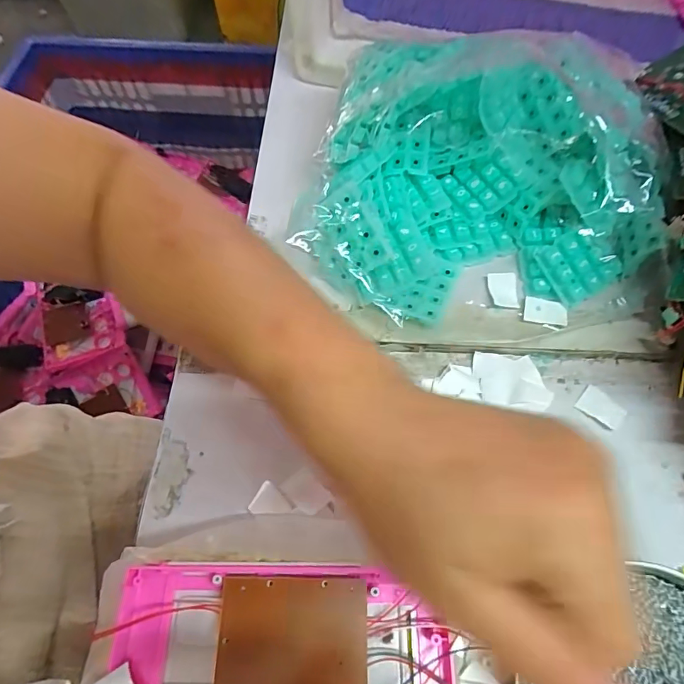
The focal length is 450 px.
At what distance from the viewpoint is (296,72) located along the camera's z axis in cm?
45.8

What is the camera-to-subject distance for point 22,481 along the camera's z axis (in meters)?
0.318

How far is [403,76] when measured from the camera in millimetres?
321

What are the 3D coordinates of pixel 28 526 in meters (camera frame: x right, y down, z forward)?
(-0.218, 0.129, 0.306)

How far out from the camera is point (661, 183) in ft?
1.051

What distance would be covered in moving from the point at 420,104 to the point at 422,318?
0.501ft

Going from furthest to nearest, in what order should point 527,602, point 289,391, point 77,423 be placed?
point 77,423, point 289,391, point 527,602

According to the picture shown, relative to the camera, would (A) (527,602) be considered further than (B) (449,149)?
No

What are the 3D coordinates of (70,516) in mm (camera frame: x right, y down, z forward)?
(-205, 133, 332)

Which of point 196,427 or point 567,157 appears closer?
point 196,427

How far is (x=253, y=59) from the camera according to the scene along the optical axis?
0.917 metres

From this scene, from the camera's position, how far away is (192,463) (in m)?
0.291

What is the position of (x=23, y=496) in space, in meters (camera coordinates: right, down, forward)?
(-0.226, 0.110, 0.313)

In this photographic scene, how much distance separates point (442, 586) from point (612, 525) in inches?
1.96

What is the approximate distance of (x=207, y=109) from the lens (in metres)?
1.038

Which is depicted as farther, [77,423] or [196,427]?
[77,423]

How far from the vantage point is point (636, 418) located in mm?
298

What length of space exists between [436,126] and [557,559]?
324 mm

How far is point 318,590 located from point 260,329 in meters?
0.138

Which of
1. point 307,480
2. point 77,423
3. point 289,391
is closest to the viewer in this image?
point 289,391

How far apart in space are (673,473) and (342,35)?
0.470m

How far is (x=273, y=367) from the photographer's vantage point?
0.180 metres

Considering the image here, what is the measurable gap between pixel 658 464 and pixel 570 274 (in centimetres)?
14.0
